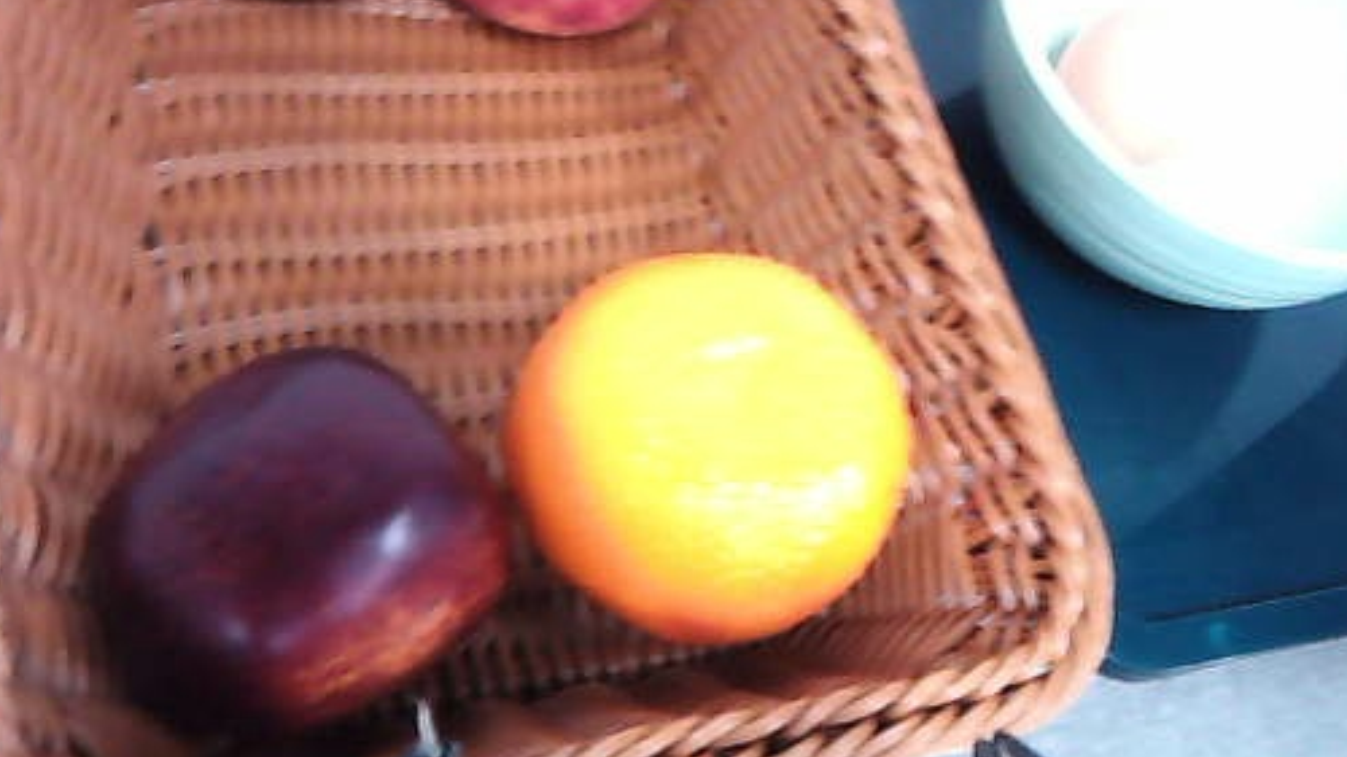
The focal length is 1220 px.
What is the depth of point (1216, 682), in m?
0.302
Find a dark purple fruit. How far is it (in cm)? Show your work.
Location: (300, 537)
Opposite edges: (129, 692), (437, 418)
Size in the image = √((437 − 129)² + (692 − 418)²) = 412 px
Actual size ≈ 6.5 cm
Depth = focal length × actual size ÷ size in the image = 1220 × 6.5 ÷ 412 = 19.2 cm
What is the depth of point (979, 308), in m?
0.247
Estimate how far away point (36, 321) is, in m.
0.217
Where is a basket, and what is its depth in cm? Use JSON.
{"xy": [162, 179], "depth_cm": 27.2}
